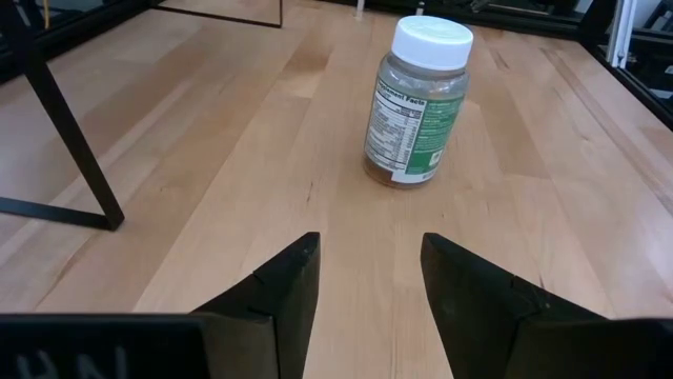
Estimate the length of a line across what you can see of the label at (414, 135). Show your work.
Actual span ≈ 5.7 cm
Endpoints: (369, 125), (445, 143)
Apparent span = √((445 - 369)² + (143 - 125)²) = 78 px
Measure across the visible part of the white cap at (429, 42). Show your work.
Actual span ≈ 4.8 cm
Endpoints: (394, 33), (469, 52)
Apparent span = √((469 - 394)² + (52 - 33)²) = 77 px
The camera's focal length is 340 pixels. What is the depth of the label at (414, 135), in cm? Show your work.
Depth = focal length × actual span / apparent span = 340 × 5.7 / 78 = 24.8 cm
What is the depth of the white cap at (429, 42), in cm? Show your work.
Depth = focal length × actual span / apparent span = 340 × 4.8 / 77 = 21.2 cm
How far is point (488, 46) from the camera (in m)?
0.544
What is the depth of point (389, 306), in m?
0.199
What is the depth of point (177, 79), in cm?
36.1
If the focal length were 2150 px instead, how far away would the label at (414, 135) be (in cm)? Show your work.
Depth = focal length × actual span / apparent span = 2150 × 5.7 / 78 = 157.1 cm
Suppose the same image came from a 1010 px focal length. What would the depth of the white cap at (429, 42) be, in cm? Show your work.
Depth = focal length × actual span / apparent span = 1010 × 4.8 / 77 = 63.0 cm
